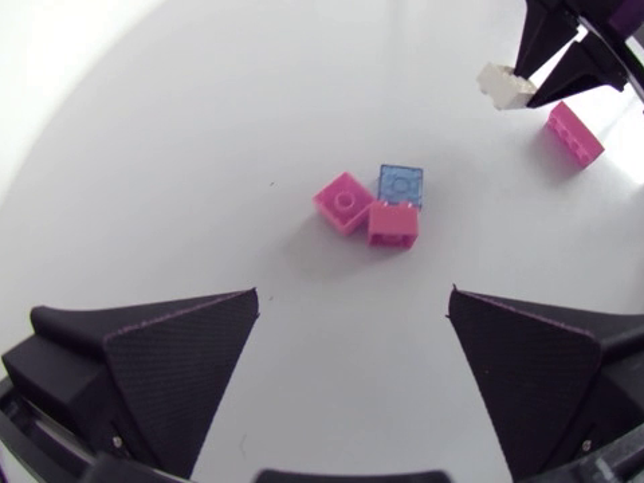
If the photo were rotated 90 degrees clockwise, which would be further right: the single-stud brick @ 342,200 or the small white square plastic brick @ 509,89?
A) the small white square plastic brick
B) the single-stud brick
A)
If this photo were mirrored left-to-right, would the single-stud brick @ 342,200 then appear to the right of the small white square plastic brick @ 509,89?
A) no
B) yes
B)
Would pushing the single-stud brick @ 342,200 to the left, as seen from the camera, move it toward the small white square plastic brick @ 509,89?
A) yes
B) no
B)
